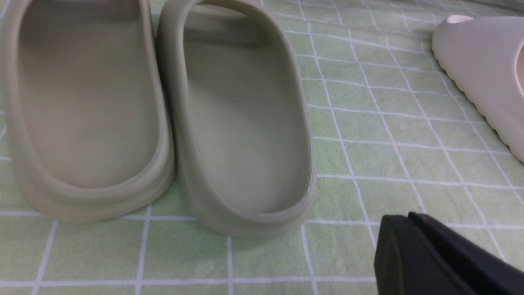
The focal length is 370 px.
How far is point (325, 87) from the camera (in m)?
0.351
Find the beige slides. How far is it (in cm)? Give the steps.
Position in the image: (242, 123)
Edge pixels: (173, 127), (304, 103)
Size in the image = √((304 - 173)² + (127 - 103)²) = 133 px
Actual size ≈ 9.1 cm
Distance = focal length × actual size / size in the image = 370 × 9.1 / 133 = 25.3 cm
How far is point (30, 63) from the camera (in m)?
0.244
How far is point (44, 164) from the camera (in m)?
0.202
